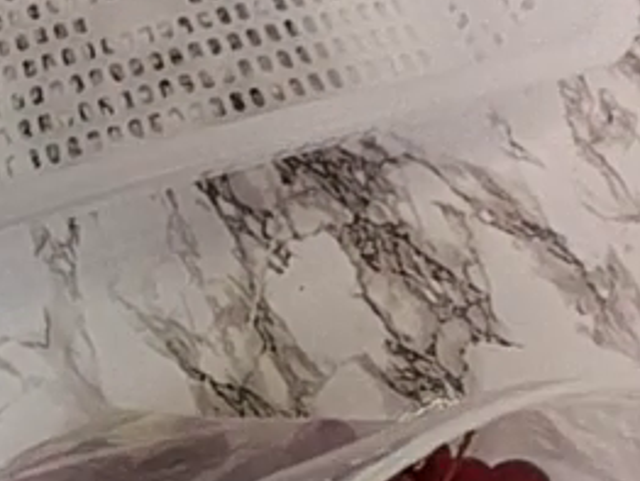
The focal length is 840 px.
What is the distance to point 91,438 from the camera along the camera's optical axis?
0.323 m

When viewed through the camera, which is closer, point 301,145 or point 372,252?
point 301,145

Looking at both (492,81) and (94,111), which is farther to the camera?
(94,111)

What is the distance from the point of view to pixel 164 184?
0.843 ft

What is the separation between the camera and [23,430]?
320 millimetres

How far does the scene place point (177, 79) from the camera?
0.382 metres

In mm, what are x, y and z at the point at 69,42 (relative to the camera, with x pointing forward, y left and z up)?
(382, 115, 96)

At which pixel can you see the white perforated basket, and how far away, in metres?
(147,6), 0.395 metres

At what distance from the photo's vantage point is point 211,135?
0.263 metres

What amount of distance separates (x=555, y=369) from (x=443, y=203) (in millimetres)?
89

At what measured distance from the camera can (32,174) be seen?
35.6 cm

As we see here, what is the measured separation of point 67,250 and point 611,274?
0.249 meters

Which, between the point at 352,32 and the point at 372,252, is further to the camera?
the point at 352,32

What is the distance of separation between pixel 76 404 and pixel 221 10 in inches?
7.88

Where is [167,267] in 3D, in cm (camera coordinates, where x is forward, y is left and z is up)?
(35.4, 6.5, -1.1)

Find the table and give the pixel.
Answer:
(343, 252)

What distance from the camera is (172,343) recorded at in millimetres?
342

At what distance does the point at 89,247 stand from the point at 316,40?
147 mm

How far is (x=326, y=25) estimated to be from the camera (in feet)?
1.324
